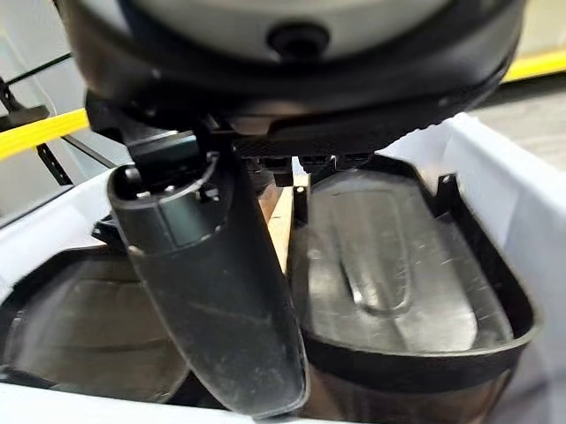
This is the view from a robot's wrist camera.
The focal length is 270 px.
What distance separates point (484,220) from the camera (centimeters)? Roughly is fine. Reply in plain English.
From the lens, point (484,220) is about 18 cm away.
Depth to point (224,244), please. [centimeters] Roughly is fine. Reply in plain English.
From the lens, point (224,244) is about 6 cm away.
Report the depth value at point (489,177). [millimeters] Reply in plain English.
Point (489,177) is at a depth of 175 mm.
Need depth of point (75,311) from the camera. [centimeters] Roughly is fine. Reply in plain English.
The estimated depth of point (75,311) from the camera is 25 cm.
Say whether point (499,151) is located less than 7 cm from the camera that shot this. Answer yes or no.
no
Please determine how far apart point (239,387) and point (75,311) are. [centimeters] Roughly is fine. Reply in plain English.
Taking depth into account, point (239,387) and point (75,311) are 26 cm apart.
